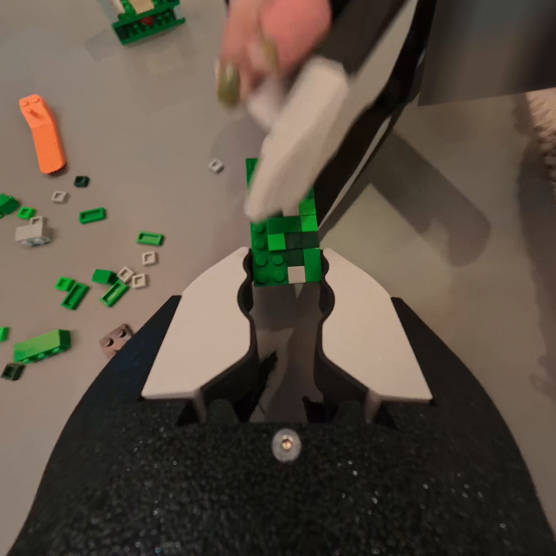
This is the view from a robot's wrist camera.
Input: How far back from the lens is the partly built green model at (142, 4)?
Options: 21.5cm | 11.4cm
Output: 21.5cm
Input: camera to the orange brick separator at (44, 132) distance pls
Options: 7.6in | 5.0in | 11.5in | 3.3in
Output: 7.6in
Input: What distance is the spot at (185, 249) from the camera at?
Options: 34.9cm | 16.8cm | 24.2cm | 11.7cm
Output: 16.8cm
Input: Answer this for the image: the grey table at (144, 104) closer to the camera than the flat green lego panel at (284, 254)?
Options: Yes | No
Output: No
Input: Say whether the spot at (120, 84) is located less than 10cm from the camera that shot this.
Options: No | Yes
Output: No
